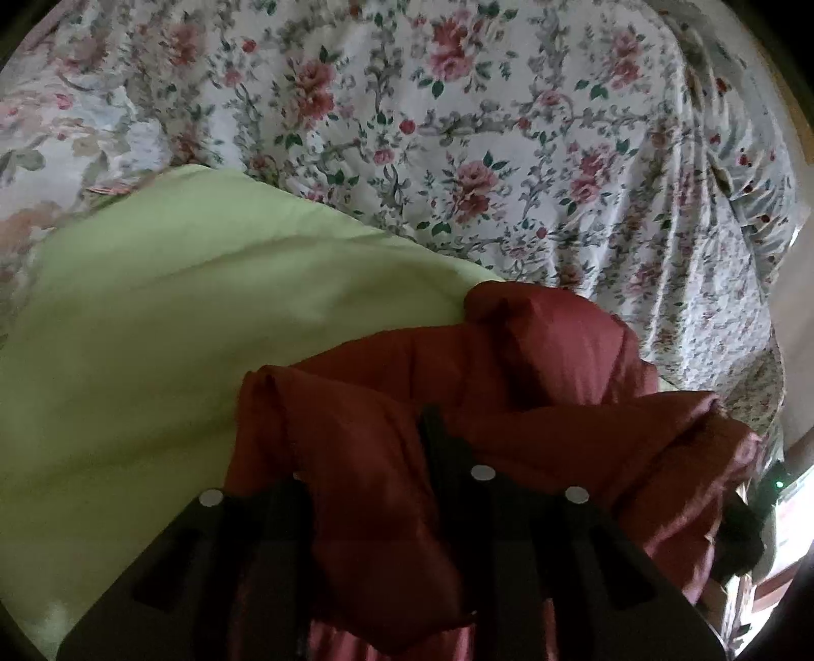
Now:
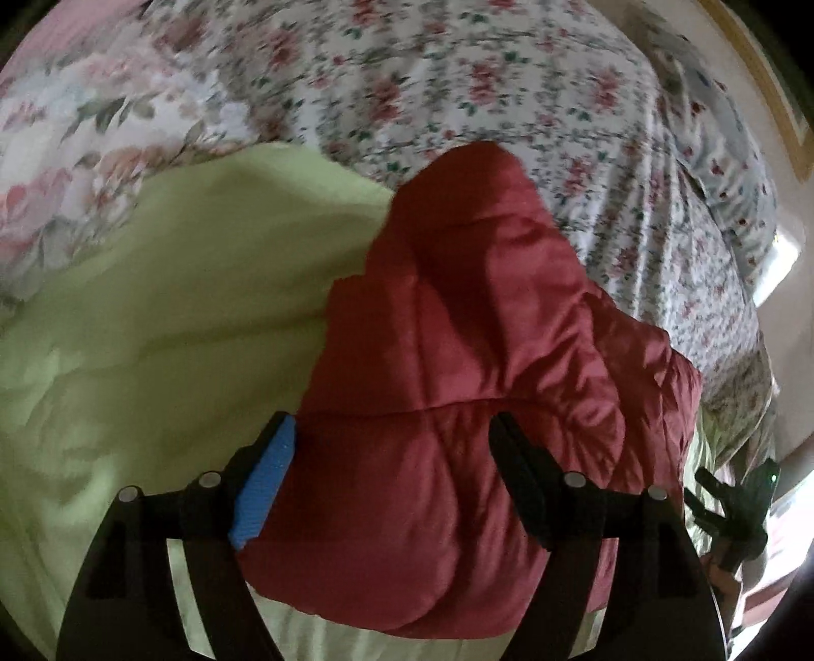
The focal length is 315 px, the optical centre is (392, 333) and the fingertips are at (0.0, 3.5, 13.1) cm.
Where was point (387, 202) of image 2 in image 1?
[330, 226]
